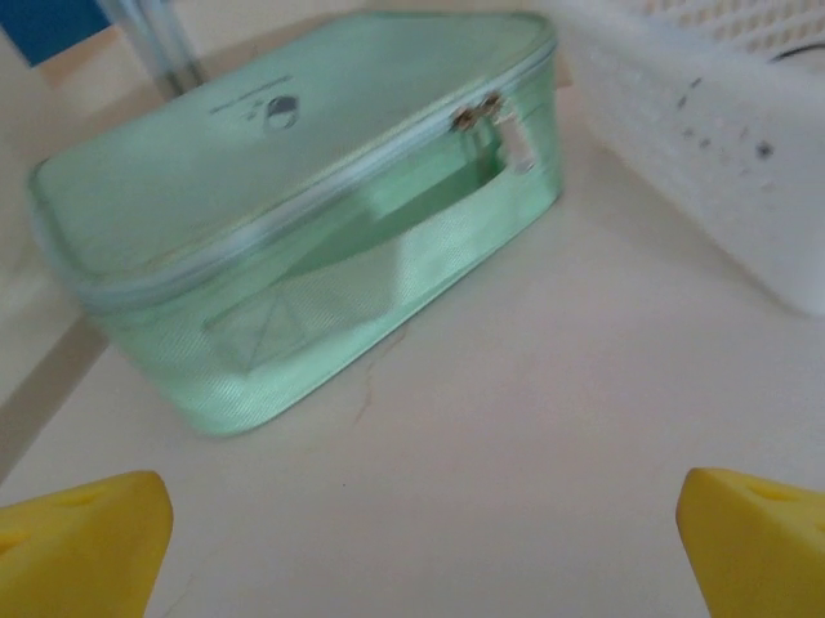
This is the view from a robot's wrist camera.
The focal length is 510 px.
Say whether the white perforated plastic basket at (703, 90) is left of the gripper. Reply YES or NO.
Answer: NO
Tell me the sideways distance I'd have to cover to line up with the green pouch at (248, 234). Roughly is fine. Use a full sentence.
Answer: The lateral shift required before the jaws line up with the green pouch is 58 mm to the left.
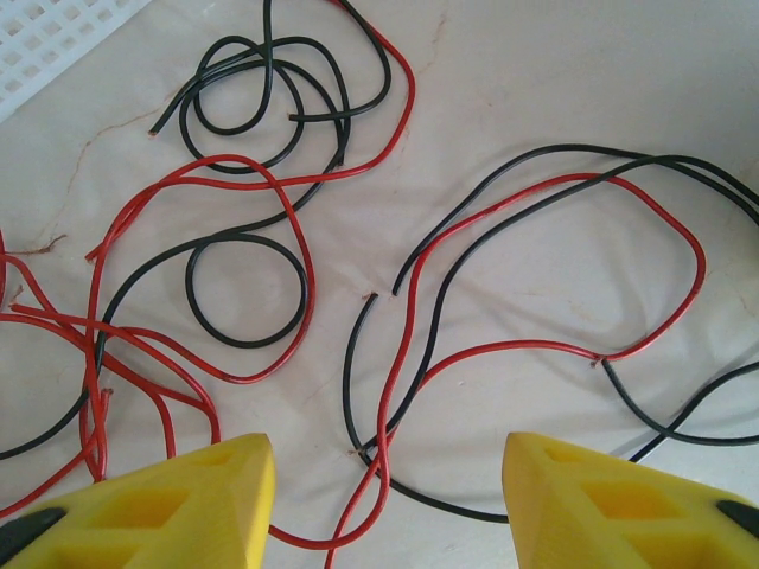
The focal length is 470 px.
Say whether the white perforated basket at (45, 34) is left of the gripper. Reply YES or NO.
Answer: YES
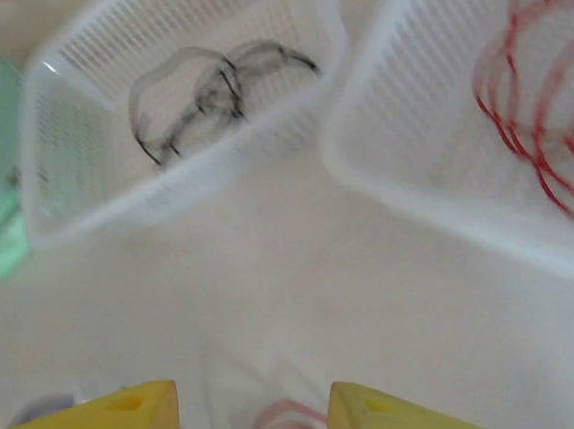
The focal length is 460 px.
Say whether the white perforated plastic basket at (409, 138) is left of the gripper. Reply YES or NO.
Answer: NO
